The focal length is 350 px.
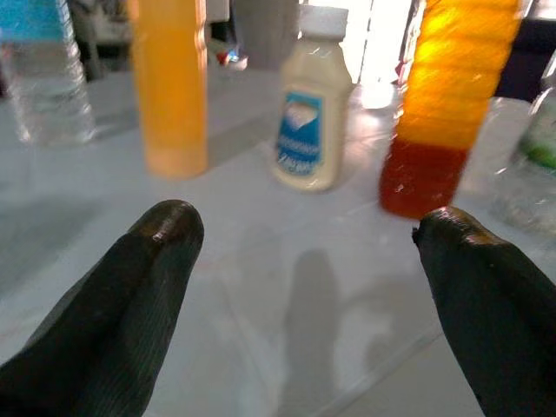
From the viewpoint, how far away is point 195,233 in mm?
95

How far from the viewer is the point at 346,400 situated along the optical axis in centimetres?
14.0

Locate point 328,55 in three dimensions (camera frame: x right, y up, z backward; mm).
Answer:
(35, 100, -237)

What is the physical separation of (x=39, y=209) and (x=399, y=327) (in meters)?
0.238

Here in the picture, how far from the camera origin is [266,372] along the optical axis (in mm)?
148

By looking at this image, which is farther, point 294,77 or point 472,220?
point 294,77

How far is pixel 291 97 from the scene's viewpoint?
0.855 feet

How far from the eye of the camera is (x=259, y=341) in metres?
0.161

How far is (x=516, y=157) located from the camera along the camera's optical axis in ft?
0.917

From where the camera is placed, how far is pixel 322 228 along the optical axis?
0.791ft

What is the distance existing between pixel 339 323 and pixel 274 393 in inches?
1.91

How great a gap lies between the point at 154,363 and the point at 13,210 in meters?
0.225

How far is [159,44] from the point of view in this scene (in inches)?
9.45

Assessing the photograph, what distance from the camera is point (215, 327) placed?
6.51 inches

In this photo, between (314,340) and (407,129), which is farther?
(407,129)

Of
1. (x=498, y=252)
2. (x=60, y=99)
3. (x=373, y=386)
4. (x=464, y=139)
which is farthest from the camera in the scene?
(x=60, y=99)

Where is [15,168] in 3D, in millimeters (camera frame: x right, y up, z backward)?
(-216, 28, -288)

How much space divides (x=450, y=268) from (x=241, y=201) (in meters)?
0.194

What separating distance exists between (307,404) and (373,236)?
12.6 centimetres

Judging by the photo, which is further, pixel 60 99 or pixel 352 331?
pixel 60 99

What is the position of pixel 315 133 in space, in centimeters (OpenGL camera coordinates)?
(2.8, 5.2, -26.1)

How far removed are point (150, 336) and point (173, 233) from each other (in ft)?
0.075

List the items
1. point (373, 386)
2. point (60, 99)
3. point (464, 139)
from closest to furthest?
point (373, 386)
point (464, 139)
point (60, 99)
